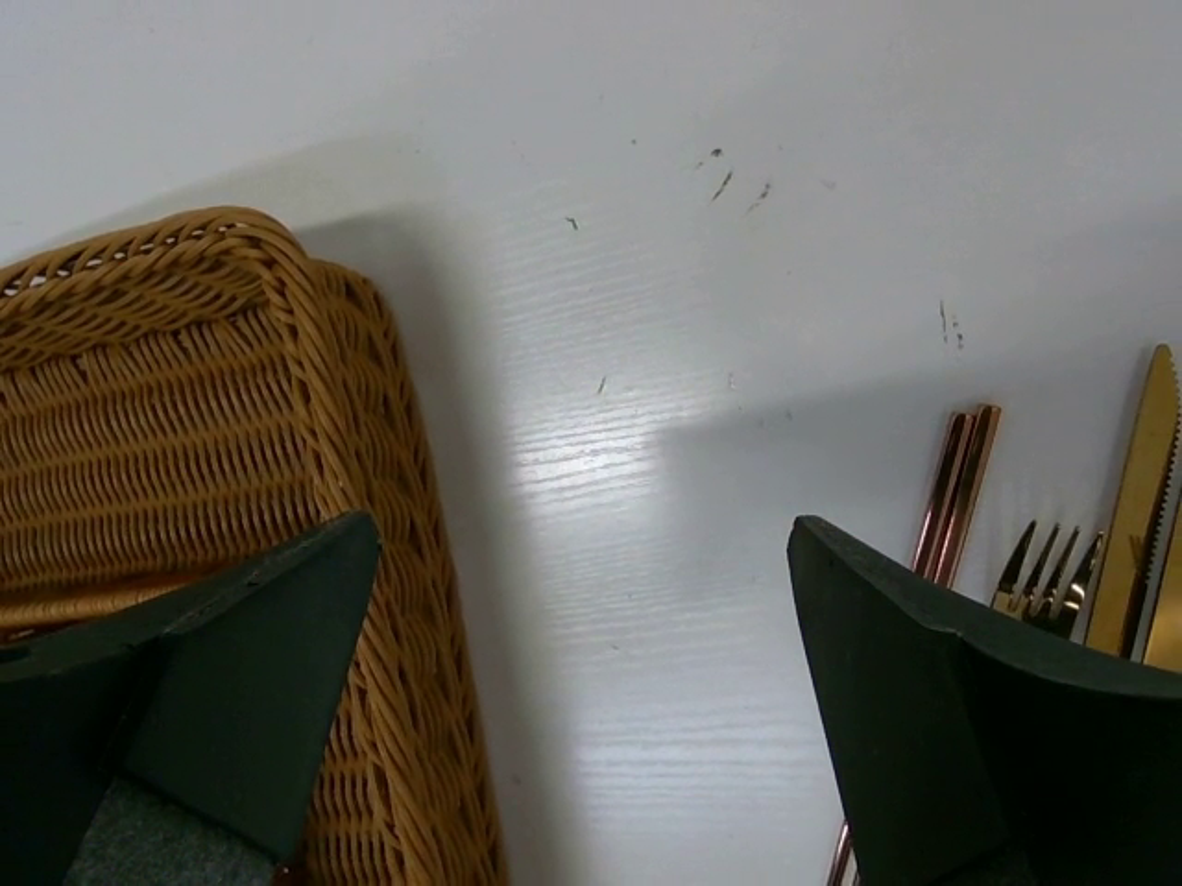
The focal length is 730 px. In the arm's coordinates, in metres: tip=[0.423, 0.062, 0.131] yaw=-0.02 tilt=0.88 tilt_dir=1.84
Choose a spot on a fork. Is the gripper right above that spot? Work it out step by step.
Fork: pixel (1046, 567)
Where the gripper would land: (696, 480)
Offset right in the image ≈ 0.111 m
Offset up in the image ≈ -0.024 m
Image right, in the arm's axes = (cos(yaw), sin(yaw)) = (cos(-0.02), sin(-0.02)) = (1.000, -0.020)
Image up, in the arm's axes = (-sin(yaw), cos(yaw)) = (0.020, 1.000)
Move = offset right · image right + offset up · image up = 0.111 · (1.000, -0.020) + (-0.024) · (0.020, 1.000) = (0.111, -0.026) m
Goal = tip + move = (0.423, 0.062) + (0.111, -0.026) = (0.534, 0.036) m
Distance to move = √(0.111² + (-0.026)²) = 0.114 m
Lined up (within 0.02 m)? 0.114 ≥ 0.02, so no
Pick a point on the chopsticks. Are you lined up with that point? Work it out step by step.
Chopsticks: pixel (959, 484)
Where the gripper would land: (696, 480)
Offset right in the image ≈ 0.085 m
Offset up in the image ≈ 0.001 m
Image right, in the arm's axes = (cos(yaw), sin(yaw)) = (cos(-0.02), sin(-0.02)) = (1.000, -0.020)
Image up, in the arm's axes = (-sin(yaw), cos(yaw)) = (0.020, 1.000)
Move = offset right · image right + offset up · image up = 0.085 · (1.000, -0.020) + 0.001 · (0.020, 1.000) = (0.085, -0.001) m
Goal = tip + move = (0.423, 0.062) + (0.085, -0.001) = (0.508, 0.061) m
Distance to move = √(0.085² + (-0.001)²) = 0.085 m
Lined up (within 0.02 m)? 0.085 ≥ 0.02, so no
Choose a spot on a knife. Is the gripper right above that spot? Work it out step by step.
Knife: pixel (1149, 484)
Where the gripper would land: (696, 480)
Offset right in the image ≈ 0.138 m
Offset up in the image ≈ 0.003 m
Image right, in the arm's axes = (cos(yaw), sin(yaw)) = (cos(-0.02), sin(-0.02)) = (1.000, -0.020)
Image up, in the arm's axes = (-sin(yaw), cos(yaw)) = (0.020, 1.000)
Move = offset right · image right + offset up · image up = 0.138 · (1.000, -0.020) + 0.003 · (0.020, 1.000) = (0.138, 0.000) m
Goal = tip + move = (0.423, 0.062) + (0.138, 0.000) = (0.561, 0.062) m
Distance to move = √(0.138² + 0.000²) = 0.138 m
Lined up (within 0.02 m)? 0.138 ≥ 0.02, so no
